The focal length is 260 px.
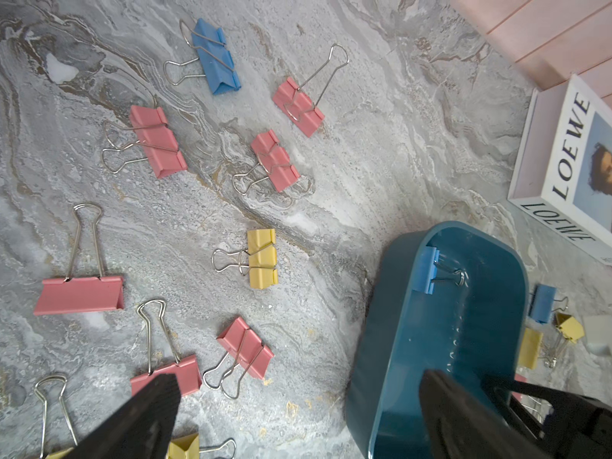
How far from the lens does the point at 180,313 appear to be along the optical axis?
0.726ft

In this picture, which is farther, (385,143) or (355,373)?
(385,143)

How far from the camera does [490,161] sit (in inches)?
14.15

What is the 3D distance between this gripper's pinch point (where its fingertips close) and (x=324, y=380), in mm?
200

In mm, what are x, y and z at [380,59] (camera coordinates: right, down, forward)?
(84, -181, 299)

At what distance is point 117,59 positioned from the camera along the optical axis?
209mm

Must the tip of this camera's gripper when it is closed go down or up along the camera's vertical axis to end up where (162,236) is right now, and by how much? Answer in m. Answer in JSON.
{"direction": "up", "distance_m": 0.047}

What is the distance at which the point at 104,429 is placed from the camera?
0.064 meters

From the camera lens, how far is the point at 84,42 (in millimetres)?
201

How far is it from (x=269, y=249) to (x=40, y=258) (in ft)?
0.573

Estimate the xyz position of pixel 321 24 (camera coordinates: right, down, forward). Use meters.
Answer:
(0.016, -0.201, 0.274)

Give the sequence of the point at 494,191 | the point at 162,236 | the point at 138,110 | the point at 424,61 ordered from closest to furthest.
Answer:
the point at 138,110 → the point at 162,236 → the point at 424,61 → the point at 494,191

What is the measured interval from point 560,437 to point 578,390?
13.14 inches

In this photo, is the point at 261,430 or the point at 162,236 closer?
the point at 162,236

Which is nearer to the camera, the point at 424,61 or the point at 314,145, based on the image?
the point at 314,145

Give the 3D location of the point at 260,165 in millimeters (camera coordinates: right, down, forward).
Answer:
(-44, -57, 249)

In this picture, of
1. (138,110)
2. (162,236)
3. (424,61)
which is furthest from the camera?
(424,61)

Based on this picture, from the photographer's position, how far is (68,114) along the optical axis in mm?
197

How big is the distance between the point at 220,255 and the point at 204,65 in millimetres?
158

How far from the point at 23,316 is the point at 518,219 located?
0.555 metres

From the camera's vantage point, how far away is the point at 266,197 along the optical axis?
0.250m

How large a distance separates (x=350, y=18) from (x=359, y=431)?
38.9 centimetres

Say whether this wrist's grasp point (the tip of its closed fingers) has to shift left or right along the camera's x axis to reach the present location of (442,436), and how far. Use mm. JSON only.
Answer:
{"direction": "right", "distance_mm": 47}

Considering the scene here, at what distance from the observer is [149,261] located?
8.43 inches

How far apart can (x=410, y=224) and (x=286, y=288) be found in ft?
0.541

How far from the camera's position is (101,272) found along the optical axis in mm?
197

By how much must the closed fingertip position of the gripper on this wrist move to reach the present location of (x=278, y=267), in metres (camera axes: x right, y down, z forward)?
(-0.025, -0.017, 0.159)
